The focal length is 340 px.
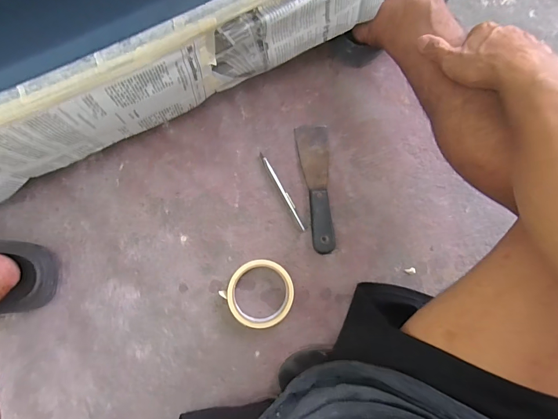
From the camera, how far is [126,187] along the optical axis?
489 millimetres

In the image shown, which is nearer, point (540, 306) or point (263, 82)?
point (540, 306)

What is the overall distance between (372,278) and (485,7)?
0.503 meters

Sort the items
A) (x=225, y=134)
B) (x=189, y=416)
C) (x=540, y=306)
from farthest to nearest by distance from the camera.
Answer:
(x=225, y=134), (x=189, y=416), (x=540, y=306)

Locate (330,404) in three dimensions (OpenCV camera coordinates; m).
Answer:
(0.052, 0.199, 0.344)

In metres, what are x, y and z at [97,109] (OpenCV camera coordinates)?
(-0.191, -0.105, 0.354)

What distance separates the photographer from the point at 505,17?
58.0cm

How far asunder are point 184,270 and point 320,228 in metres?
0.207

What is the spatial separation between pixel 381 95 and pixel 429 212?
0.203 m

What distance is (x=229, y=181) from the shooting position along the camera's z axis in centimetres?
50.7

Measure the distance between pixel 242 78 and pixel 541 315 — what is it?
1.388ft

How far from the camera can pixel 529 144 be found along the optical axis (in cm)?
28.3

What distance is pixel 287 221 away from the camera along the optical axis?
19.98 inches

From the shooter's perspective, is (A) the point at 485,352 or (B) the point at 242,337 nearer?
(A) the point at 485,352

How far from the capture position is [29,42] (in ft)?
0.955

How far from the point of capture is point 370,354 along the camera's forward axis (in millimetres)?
413

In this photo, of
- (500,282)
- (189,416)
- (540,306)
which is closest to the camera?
(540,306)

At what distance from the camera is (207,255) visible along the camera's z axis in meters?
0.493

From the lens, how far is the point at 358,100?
54.3 centimetres

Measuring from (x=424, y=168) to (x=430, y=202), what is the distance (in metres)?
0.055

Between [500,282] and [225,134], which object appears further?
[225,134]

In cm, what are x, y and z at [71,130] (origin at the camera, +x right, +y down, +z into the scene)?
(-22.5, -8.5, 36.5)

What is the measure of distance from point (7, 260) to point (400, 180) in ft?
1.820
